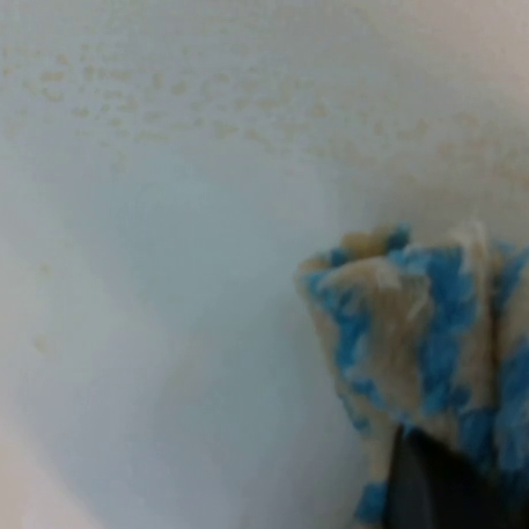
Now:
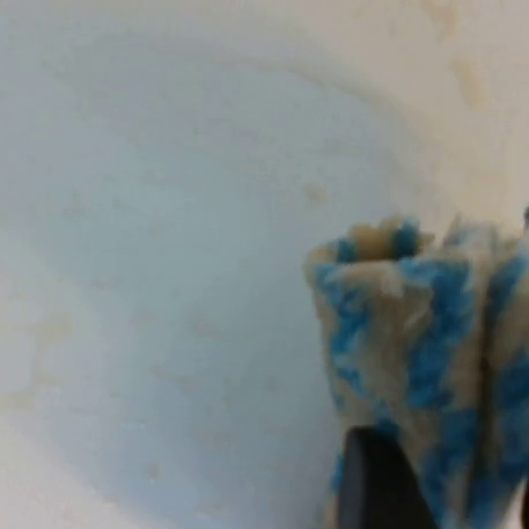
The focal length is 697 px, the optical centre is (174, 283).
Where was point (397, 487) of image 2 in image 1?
on the gripper
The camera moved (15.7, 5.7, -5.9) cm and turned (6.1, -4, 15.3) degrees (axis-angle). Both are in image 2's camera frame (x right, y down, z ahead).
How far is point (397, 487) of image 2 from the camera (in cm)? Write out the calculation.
In image 1: it moves with the camera, so can't triangulate
Depth by eye ≈ 9.1 cm
